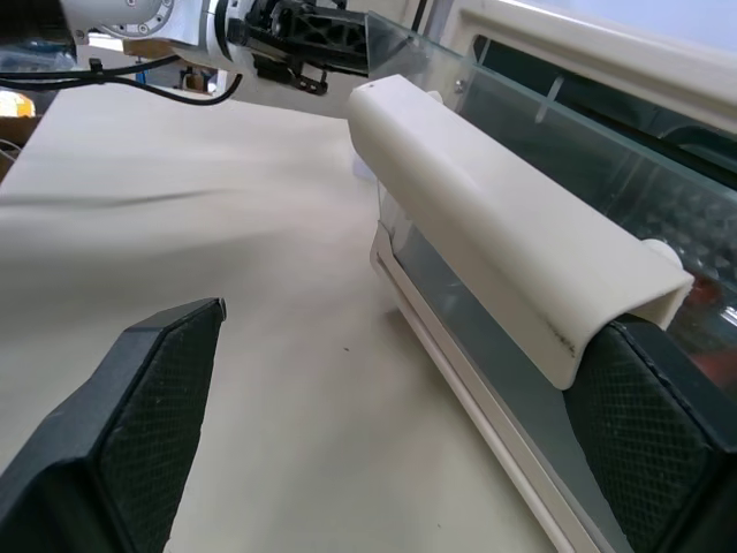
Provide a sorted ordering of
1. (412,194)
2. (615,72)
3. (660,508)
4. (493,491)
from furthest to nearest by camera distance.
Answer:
1. (493,491)
2. (615,72)
3. (412,194)
4. (660,508)

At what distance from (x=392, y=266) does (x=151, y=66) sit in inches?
8.32

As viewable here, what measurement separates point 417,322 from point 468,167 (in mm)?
165

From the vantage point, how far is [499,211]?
0.093 metres

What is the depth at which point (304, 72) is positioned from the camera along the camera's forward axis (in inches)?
11.56

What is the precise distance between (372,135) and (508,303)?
0.230 feet

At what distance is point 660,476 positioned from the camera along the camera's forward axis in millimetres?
63

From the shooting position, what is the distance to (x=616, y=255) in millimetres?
83

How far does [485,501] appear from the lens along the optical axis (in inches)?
8.55

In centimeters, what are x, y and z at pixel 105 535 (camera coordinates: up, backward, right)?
(-3.4, -5.9, -3.4)

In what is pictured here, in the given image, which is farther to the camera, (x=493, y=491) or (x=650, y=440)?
(x=493, y=491)

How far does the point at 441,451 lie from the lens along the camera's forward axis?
239 mm

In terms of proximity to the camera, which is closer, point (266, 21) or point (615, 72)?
point (615, 72)

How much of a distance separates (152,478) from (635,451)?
0.237ft

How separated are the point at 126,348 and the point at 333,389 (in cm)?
19.6

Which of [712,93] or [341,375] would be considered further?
[341,375]

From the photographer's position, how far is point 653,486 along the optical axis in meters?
0.064

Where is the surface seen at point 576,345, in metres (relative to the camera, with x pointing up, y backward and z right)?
(-0.012, -0.077, 0.037)

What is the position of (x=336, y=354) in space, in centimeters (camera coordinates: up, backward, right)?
(-4.8, -28.2, -1.6)

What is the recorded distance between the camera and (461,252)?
0.104m

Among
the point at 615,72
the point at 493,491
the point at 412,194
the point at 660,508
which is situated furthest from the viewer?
the point at 493,491

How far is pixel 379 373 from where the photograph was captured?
0.278 m

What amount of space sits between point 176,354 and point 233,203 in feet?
1.128
